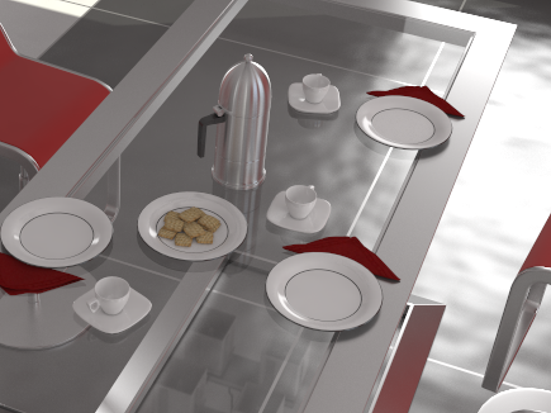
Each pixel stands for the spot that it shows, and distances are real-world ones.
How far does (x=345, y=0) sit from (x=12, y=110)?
0.93 m

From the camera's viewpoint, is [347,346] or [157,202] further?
[157,202]

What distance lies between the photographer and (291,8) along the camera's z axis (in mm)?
2953

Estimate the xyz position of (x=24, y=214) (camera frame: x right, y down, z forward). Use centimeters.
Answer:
(-49, 2, 217)

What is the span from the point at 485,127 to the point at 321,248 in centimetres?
241

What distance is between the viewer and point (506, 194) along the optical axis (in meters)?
4.10

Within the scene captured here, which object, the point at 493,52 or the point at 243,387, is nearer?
the point at 243,387

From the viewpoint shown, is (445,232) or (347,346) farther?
(445,232)

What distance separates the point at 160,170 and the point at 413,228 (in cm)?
53

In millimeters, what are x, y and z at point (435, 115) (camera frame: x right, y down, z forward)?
(359, -204, 2578)

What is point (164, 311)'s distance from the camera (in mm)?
2004

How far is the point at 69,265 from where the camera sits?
206 cm

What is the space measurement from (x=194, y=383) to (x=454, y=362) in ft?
5.48

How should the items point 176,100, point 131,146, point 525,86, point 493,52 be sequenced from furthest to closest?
1. point 525,86
2. point 493,52
3. point 176,100
4. point 131,146

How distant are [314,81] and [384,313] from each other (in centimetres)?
73

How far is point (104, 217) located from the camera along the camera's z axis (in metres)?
2.18

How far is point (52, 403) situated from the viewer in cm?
181

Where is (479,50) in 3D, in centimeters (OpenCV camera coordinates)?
(51, -39, 286)

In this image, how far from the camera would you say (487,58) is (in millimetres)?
2826

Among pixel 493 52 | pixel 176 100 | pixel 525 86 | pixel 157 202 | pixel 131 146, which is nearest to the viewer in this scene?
pixel 157 202

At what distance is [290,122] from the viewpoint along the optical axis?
8.29 ft

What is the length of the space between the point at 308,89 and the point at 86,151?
0.53 metres

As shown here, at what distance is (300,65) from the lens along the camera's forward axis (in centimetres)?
273
